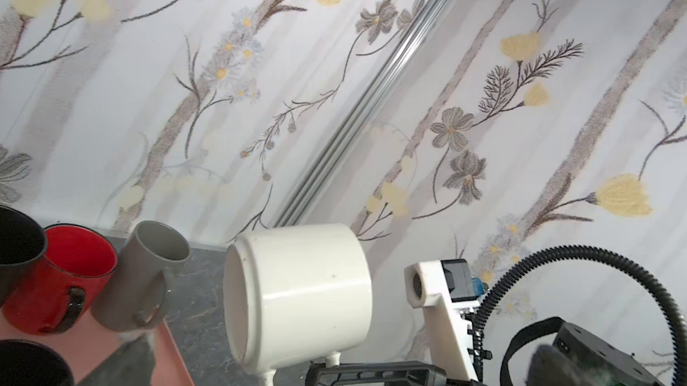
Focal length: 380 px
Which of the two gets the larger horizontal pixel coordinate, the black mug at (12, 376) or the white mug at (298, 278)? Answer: The white mug.
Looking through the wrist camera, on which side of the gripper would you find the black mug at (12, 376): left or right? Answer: Left.
